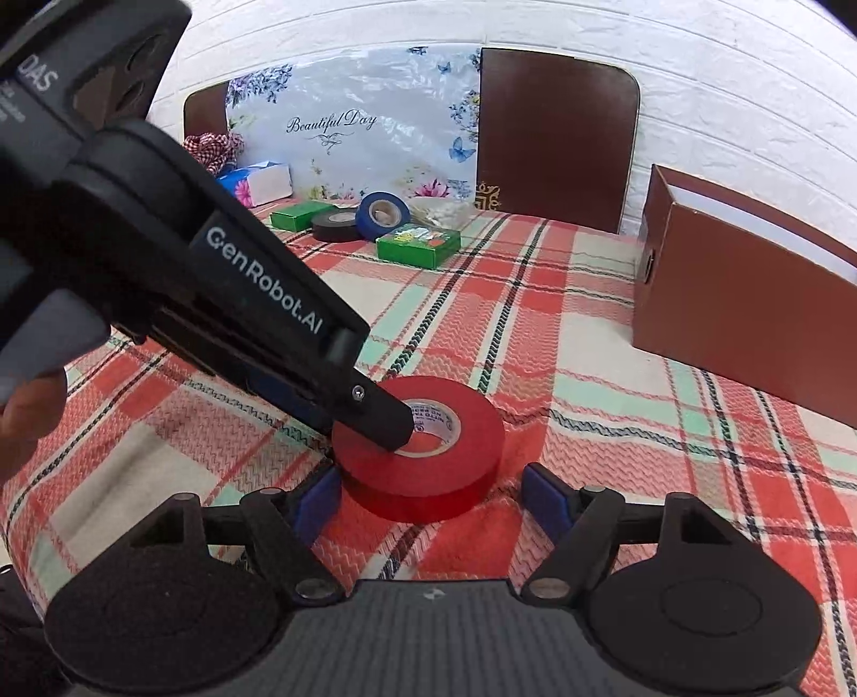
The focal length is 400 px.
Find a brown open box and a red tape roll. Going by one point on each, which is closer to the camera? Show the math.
Brown open box: pixel (750, 322), depth ≈ 20.0 cm
Red tape roll: pixel (450, 456), depth ≈ 13.9 cm
Depths: 13.9 < 20.0
Closer: red tape roll
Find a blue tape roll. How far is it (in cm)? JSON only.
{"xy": [383, 215], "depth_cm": 41.5}
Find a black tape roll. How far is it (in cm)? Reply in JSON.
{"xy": [335, 225], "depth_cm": 39.8}
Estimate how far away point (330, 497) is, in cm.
12.3
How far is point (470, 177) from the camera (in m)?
0.512
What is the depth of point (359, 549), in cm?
13.4
